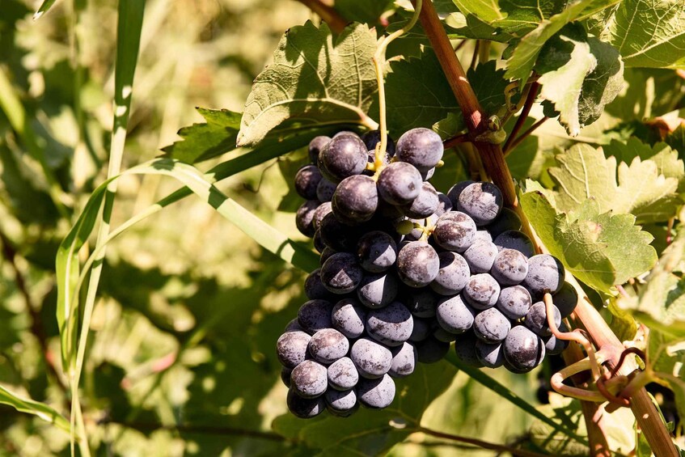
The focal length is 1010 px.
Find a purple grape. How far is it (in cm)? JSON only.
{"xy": [417, 264], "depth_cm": 32.2}
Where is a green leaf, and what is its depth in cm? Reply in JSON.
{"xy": [372, 420], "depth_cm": 44.1}
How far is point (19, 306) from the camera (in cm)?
60.2
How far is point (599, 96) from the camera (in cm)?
34.3
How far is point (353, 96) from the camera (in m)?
0.38
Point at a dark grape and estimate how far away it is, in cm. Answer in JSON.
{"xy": [343, 158], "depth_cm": 32.3}
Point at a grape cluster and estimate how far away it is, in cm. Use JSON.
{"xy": [408, 276], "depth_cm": 32.3}
